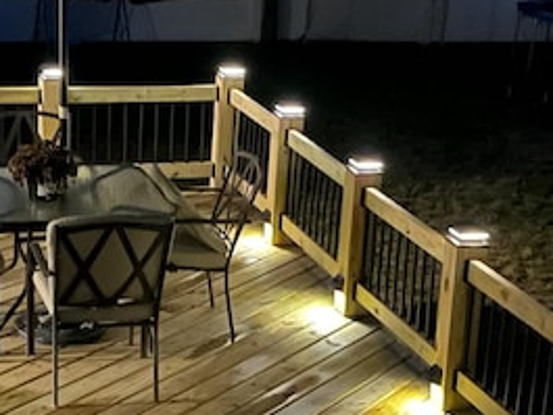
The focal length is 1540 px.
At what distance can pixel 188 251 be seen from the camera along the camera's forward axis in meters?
8.38

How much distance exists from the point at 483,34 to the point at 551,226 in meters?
8.49

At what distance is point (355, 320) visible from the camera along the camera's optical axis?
342 inches

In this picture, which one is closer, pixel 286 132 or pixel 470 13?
pixel 286 132

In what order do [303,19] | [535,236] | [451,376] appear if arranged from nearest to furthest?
[451,376], [535,236], [303,19]

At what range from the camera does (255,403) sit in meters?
7.51

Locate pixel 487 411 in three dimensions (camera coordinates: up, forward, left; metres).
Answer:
(-0.96, 7.25, -0.99)

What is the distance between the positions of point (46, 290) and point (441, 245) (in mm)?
1950

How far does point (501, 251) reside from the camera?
1104cm

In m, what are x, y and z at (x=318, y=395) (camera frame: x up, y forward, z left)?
(-0.94, 7.65, -0.21)

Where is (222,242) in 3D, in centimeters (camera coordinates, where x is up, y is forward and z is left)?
(-20, 854, 30)

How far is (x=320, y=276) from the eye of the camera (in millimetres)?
9426

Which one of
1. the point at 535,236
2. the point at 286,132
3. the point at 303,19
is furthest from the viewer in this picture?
the point at 303,19

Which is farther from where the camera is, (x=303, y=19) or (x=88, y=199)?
(x=303, y=19)

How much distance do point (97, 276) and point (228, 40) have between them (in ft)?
39.7

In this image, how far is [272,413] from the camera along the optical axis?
740 cm

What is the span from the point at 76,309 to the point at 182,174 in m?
3.76

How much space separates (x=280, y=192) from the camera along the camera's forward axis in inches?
388

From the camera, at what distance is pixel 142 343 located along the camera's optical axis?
7989 mm

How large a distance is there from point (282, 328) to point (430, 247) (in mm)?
1257

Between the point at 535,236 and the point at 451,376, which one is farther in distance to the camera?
the point at 535,236

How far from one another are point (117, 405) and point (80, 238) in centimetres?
89

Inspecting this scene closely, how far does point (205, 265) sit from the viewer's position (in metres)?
8.28
